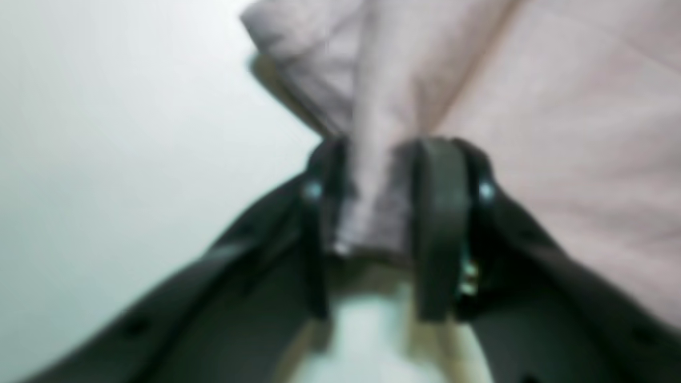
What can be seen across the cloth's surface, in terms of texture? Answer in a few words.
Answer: soft folds and creases
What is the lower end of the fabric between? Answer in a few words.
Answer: the two dark gripper fingers
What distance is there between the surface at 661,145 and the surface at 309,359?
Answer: 12.6 centimeters
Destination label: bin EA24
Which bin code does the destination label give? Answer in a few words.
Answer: EA24
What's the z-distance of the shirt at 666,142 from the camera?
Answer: 12.9 centimeters
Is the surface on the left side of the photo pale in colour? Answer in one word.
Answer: Yes
